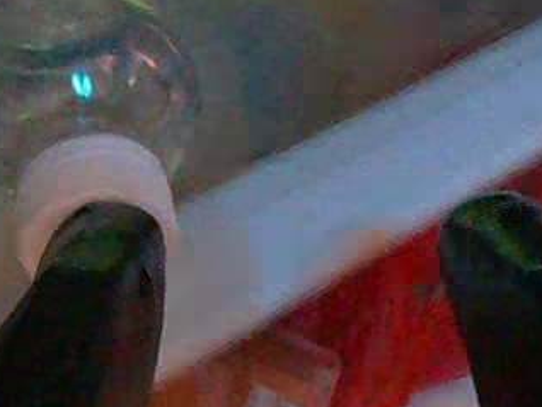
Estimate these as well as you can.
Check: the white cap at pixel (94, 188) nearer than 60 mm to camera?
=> no
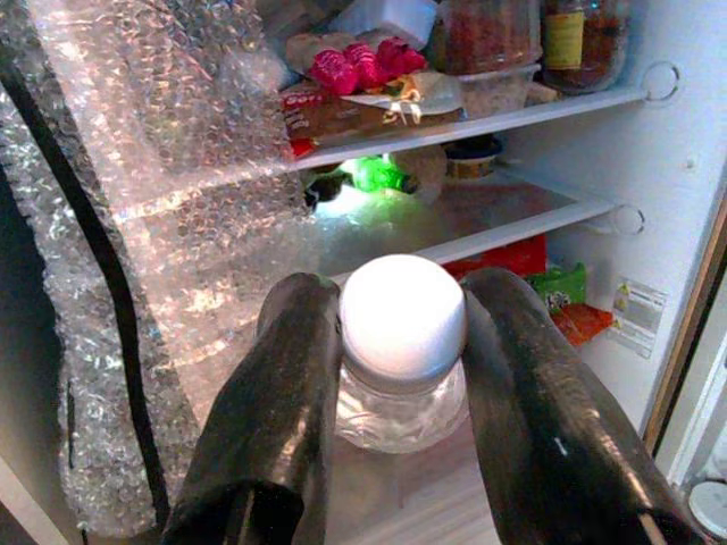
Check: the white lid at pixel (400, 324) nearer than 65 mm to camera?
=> no
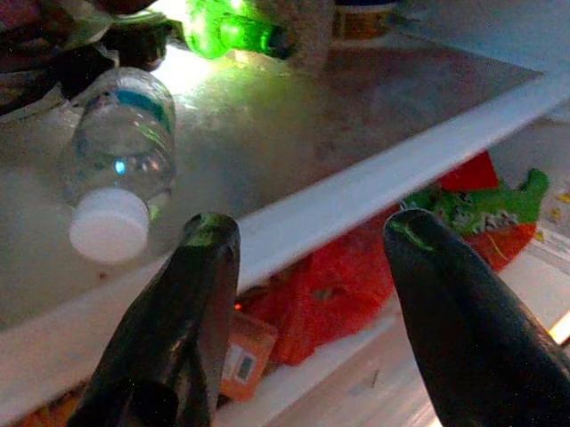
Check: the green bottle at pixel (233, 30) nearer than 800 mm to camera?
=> yes
